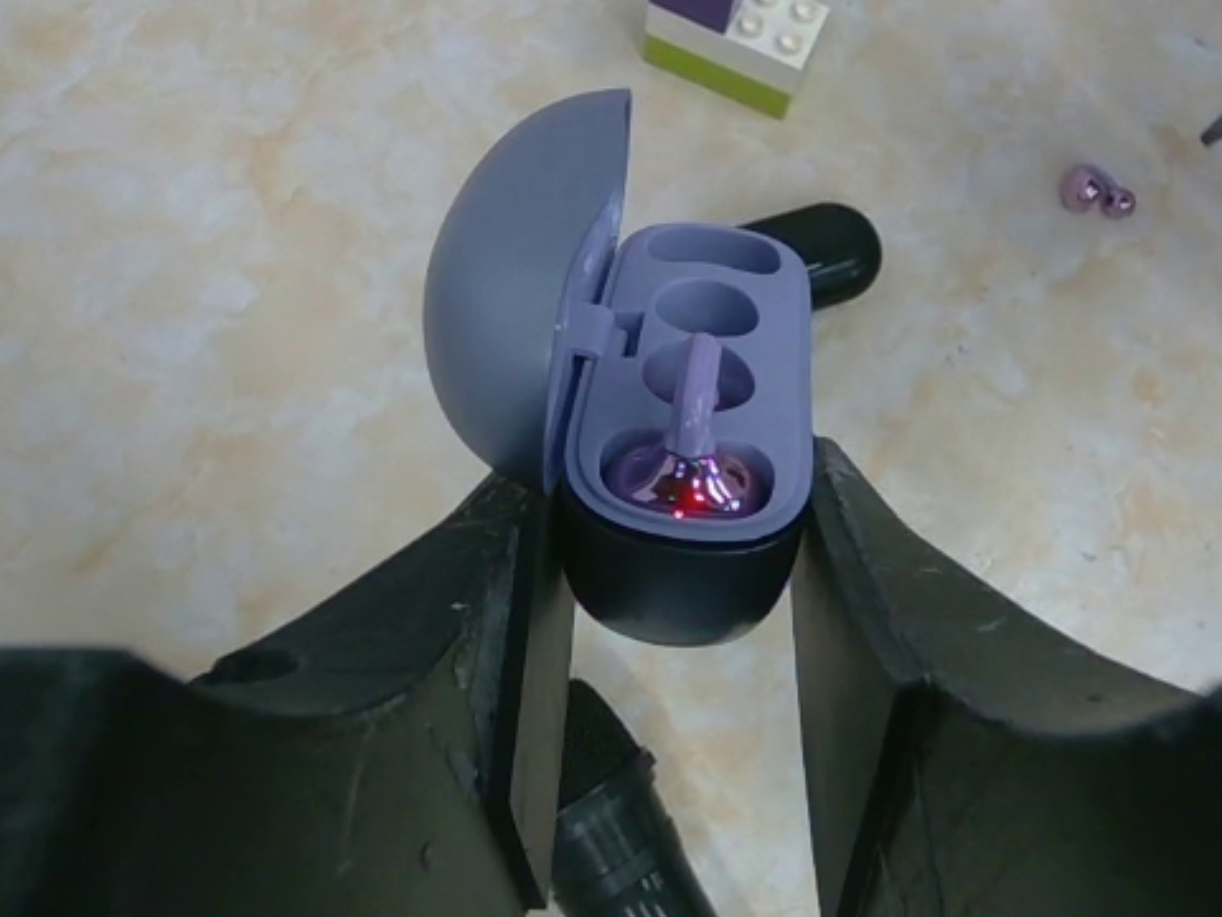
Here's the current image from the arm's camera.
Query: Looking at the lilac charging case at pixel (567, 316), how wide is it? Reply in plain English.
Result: About 2.4 inches across.
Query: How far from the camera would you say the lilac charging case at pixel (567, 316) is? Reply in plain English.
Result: Roughly 5.0 inches.
